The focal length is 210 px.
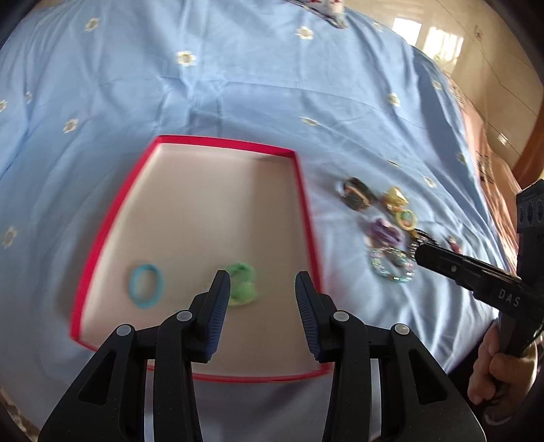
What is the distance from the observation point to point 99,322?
5.18 inches

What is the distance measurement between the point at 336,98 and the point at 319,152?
0.842ft

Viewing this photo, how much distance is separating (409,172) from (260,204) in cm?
38.4

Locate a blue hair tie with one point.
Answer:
(146, 287)

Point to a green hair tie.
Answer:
[241,284]

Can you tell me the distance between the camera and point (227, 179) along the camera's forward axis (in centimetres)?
27.3

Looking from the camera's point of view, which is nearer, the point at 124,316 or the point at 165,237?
the point at 124,316

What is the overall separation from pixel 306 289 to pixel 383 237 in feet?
0.660

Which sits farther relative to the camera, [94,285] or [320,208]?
[320,208]

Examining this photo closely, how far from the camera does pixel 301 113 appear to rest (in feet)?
1.432

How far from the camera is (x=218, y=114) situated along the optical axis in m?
0.379

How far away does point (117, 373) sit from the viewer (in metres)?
0.041

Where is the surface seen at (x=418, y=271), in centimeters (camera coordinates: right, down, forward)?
(21.4, 6.6, 22.3)

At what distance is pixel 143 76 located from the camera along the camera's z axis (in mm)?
336

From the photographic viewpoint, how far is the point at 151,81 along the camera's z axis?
0.347 meters

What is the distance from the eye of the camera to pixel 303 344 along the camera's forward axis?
0.160 m

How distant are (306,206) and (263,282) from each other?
0.096 metres

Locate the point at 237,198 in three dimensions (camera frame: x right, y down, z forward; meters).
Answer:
(-0.031, -0.031, 0.256)

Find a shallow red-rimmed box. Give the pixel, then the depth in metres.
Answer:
(302, 190), 0.251 metres

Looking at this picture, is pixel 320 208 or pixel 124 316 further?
pixel 320 208
